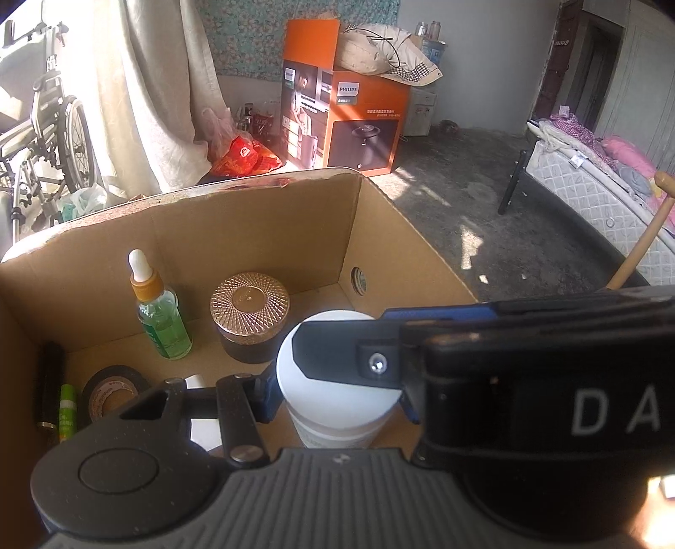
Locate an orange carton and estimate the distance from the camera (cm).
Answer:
[346, 123], 117.9 cm

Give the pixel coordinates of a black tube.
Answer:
[49,380]

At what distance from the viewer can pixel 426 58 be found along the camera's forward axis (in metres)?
1.064

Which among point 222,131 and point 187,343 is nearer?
point 187,343

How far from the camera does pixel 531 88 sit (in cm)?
239.7

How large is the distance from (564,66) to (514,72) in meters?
0.657

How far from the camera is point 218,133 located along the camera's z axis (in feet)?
3.887

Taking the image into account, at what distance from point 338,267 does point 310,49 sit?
121.0 cm

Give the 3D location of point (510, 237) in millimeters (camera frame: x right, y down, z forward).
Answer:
(801, -238, 1311)

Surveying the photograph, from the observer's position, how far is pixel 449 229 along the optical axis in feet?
4.150

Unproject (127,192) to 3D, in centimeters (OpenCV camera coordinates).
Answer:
(-81.4, -36.5, 97.3)

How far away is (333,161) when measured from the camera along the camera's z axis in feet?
4.246

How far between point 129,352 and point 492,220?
153.6 centimetres

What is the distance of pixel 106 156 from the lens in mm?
821

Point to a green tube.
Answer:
(68, 412)

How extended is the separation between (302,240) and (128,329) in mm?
169

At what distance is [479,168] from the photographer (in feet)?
6.014

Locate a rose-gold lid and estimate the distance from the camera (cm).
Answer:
(249, 304), 21.9 cm

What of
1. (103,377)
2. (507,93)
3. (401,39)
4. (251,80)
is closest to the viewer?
(103,377)

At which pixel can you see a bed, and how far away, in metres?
(599, 186), 0.912 metres

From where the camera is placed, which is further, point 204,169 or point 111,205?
point 204,169

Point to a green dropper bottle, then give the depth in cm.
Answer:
[163, 317], 19.4 cm

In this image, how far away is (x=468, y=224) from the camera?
4.323 feet
